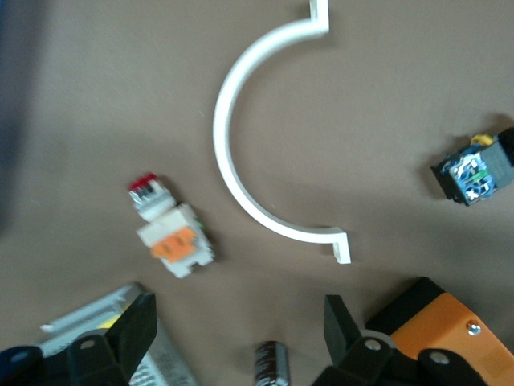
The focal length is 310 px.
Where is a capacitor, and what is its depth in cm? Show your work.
Pixel: (272, 365)
Edges: (254, 363), (288, 363)
Apparent span = 288 - 254 = 34 px
Physical span ≈ 2.7 cm
Distance from the camera = focal length * physical span / apparent span = 310 * 2.7 / 34 = 24.6 cm
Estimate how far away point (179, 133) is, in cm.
24.8
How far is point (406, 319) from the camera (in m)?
0.238
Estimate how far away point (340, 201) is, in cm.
25.5
